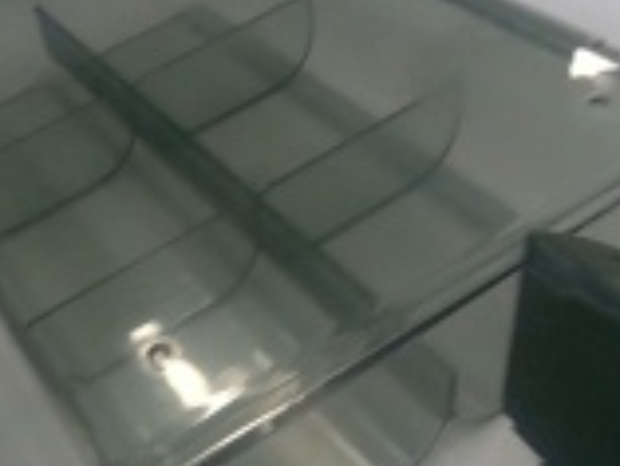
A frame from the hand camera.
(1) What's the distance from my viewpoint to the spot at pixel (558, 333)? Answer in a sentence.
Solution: Looking through the camera, the spot at pixel (558, 333) is about 0.097m away.
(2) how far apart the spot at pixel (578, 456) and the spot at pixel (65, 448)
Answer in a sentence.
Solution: distance from the spot at pixel (578, 456) to the spot at pixel (65, 448) is roughly 0.115m
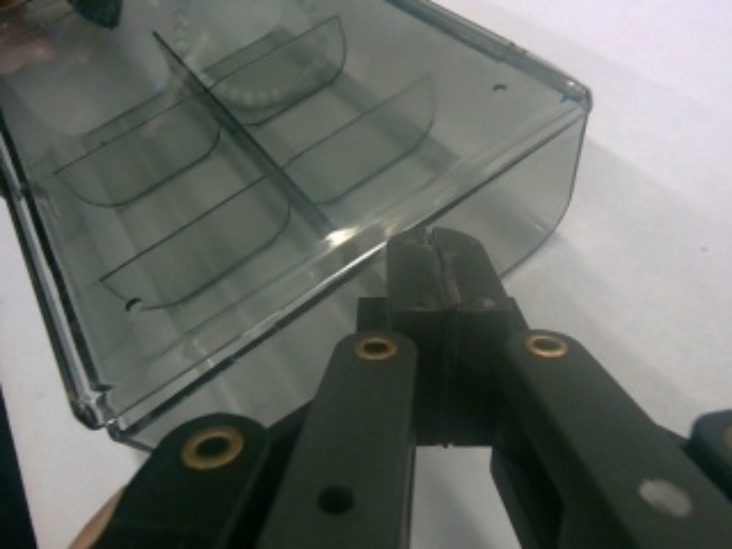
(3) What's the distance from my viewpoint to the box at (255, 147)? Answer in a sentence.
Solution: Looking through the camera, the box at (255, 147) is about 0.196m away.
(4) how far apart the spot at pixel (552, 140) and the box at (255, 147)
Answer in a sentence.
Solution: distance from the spot at pixel (552, 140) to the box at (255, 147) is roughly 0.122m
